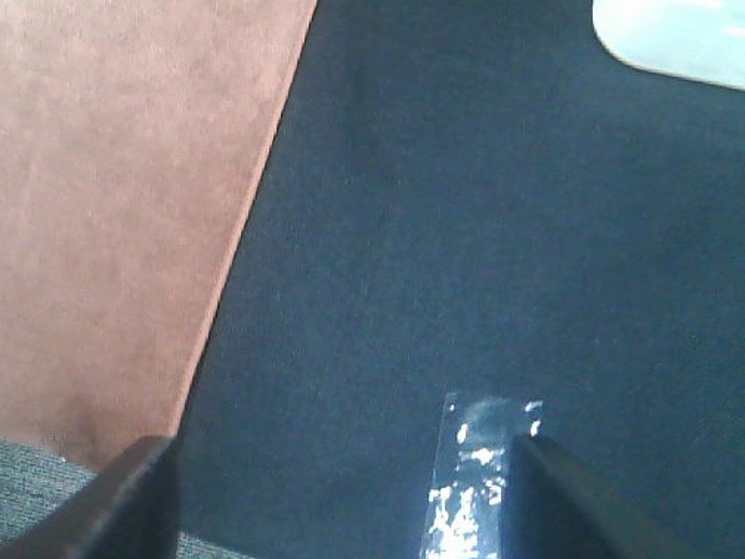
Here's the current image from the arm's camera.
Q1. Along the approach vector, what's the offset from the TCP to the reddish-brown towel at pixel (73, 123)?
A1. Around 29.6 cm to go.

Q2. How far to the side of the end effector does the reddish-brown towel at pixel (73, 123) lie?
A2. Close to 13.4 cm left.

